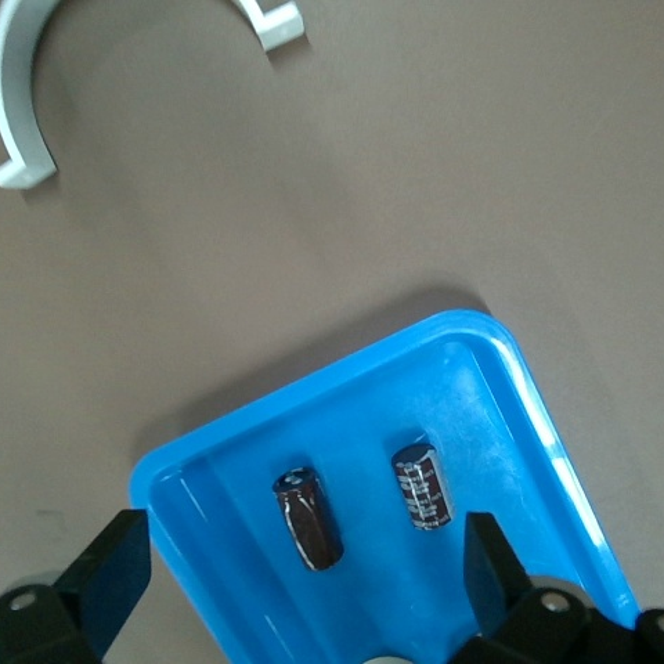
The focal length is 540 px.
> Sideways bump of the white curved bracket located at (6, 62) with the gripper: trailing edge is right or left, camera view?
right
> To give the dark brown cylindrical capacitor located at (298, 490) more sideways clearance from the white curved bracket, which way should the dark brown cylindrical capacitor be slid in the image, left or right?
right
> To look directly at the shallow bright blue plastic tray located at (448, 379), should a person sharing the camera's viewpoint turn right or left?
right
> Suppose the arm on whichever side of the frame is closer handles the shallow bright blue plastic tray located at (448, 379). Is that the left-side arm?
no
